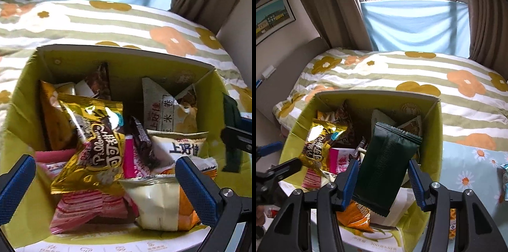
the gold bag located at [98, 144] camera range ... 16.6 cm.
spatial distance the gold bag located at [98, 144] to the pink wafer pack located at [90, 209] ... 9.4 cm.
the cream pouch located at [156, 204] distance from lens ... 17.0 cm.
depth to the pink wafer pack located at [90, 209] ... 19.2 cm.
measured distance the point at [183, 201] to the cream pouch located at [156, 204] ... 3.0 cm.
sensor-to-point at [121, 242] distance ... 16.6 cm.
